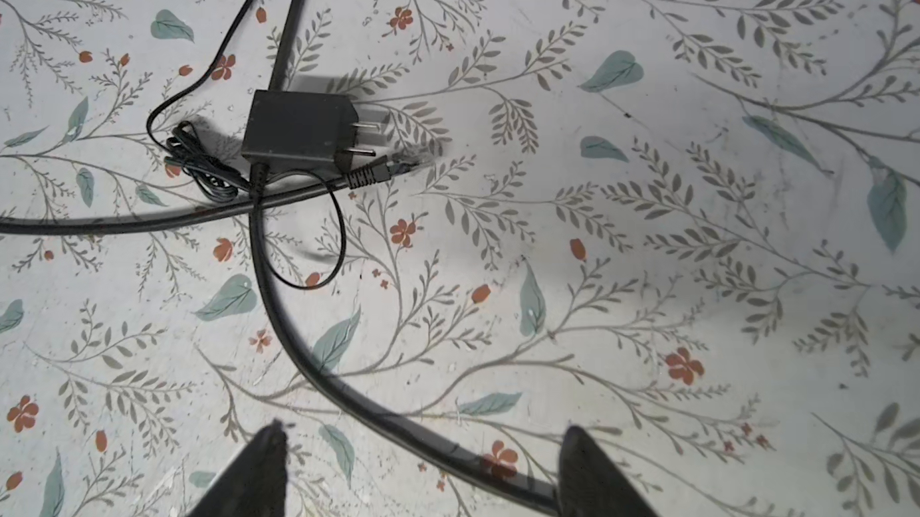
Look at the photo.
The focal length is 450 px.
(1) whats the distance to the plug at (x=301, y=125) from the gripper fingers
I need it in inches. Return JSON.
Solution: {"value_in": 6.3}
